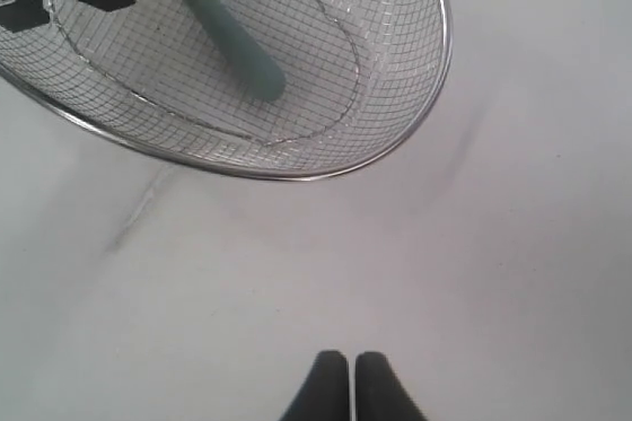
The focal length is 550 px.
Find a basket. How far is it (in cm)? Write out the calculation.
Location: (431, 103)
Edge pixels: (22, 90), (440, 90)
Span in pixels = 440 - 22 = 418 px
Physical span ≈ 22.4 cm
Depth = focal length * physical span / span in pixels = 550 * 22.4 / 418 = 29.5 cm
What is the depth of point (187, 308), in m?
0.342
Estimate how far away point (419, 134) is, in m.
0.385
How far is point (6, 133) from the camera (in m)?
0.348
